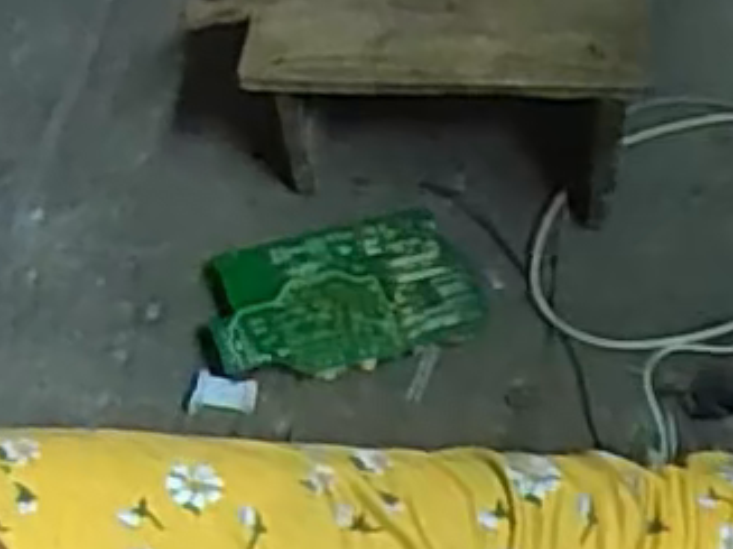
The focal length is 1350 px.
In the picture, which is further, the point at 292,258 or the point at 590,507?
the point at 292,258

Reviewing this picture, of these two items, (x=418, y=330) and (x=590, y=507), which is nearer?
(x=590, y=507)

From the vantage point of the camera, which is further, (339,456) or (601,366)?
(601,366)

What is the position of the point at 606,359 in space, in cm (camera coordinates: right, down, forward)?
(17.2, 6.1, 97.5)

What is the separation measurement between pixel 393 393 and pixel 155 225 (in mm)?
249

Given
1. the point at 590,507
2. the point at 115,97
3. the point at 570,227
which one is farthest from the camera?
the point at 115,97

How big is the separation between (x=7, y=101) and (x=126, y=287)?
22.6 centimetres

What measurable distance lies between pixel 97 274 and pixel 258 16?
0.751 feet

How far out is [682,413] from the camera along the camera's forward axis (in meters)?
0.94

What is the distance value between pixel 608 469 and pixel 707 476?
7.2 centimetres

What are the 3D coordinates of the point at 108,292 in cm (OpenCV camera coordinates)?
(-19.3, 1.3, 101.2)

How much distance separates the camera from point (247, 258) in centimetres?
99.9

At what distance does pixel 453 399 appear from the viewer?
3.136 ft

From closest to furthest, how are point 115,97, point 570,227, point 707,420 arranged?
1. point 707,420
2. point 570,227
3. point 115,97

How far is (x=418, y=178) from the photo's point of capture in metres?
1.07

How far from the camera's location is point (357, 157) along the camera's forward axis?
107.5 cm

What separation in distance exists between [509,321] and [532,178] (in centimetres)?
12.6

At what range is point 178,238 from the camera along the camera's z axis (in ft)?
3.46

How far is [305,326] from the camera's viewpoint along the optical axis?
0.96 meters

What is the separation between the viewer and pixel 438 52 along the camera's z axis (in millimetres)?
952

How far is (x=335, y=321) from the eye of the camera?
963mm

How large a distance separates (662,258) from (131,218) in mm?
414

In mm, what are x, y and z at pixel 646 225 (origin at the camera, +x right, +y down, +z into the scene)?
(216, -38, 1047)
